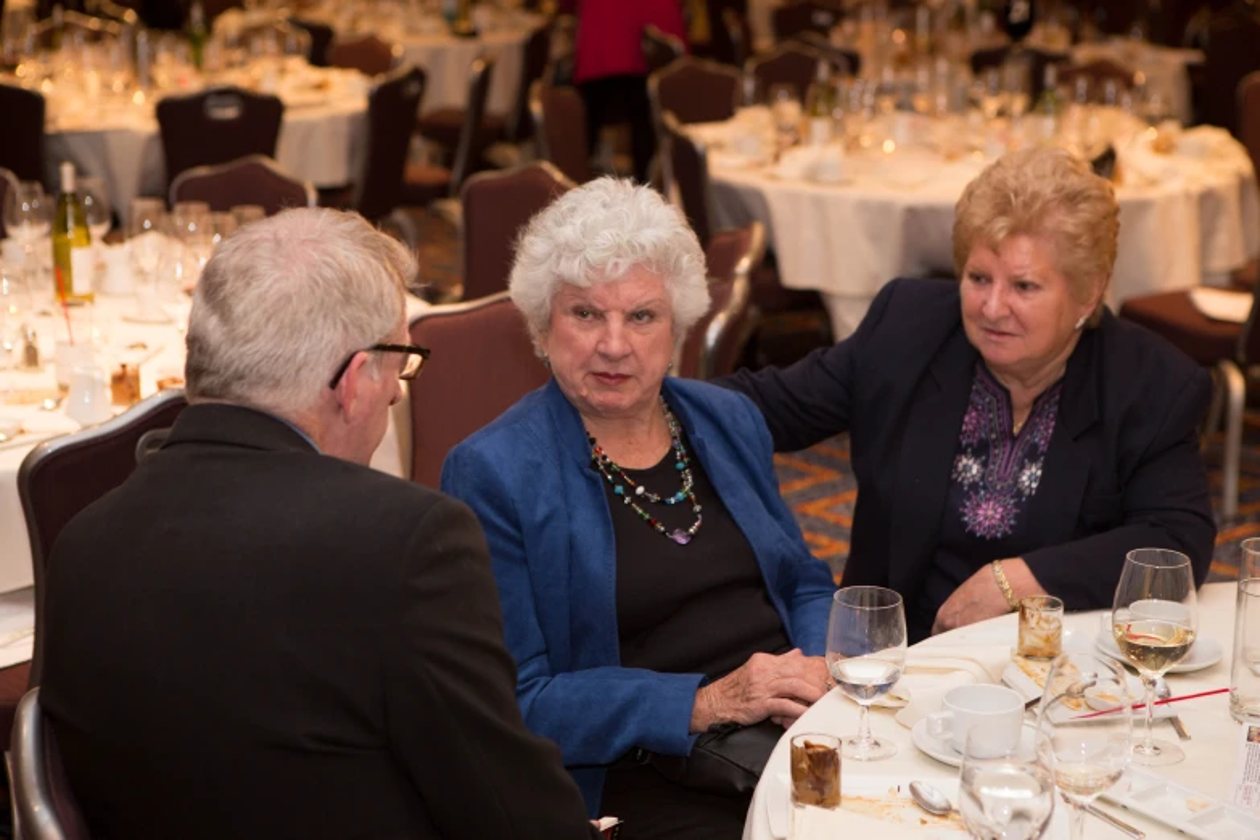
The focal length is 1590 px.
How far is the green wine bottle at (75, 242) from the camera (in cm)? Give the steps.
Edges: (66, 161), (76, 304)
Actual size across the line of sight ≈ 36.2 cm
Size in the image = √((76 − 66)² + (304 − 161)²) = 143 px
Distance from the camera = focal length × actual size / size in the image = 1590 × 36.2 / 143 = 402.5 cm
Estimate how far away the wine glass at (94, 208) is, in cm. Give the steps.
Edges: (82, 177), (101, 239)
Actual size across the line of sight ≈ 18.2 cm
Size in the image = √((101 − 82)² + (239 − 177)²) = 65 px
Distance from the camera = focal length × actual size / size in the image = 1590 × 18.2 / 65 = 445.2 cm
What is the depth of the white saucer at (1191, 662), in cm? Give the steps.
Edges: (1095, 648), (1222, 655)
Actual size across the line of sight ≈ 17.4 cm
Size in the image = √((1222 − 1095)² + (655 − 648)²) = 127 px
Distance from the camera = focal length × actual size / size in the image = 1590 × 17.4 / 127 = 217.8 cm
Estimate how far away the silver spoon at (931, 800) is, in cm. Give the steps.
Edges: (909, 782), (950, 813)
Actual size across the line of sight ≈ 5.8 cm
Size in the image = √((950 − 909)² + (813 − 782)²) = 51 px
Distance from the camera = focal length × actual size / size in the image = 1590 × 5.8 / 51 = 180.8 cm
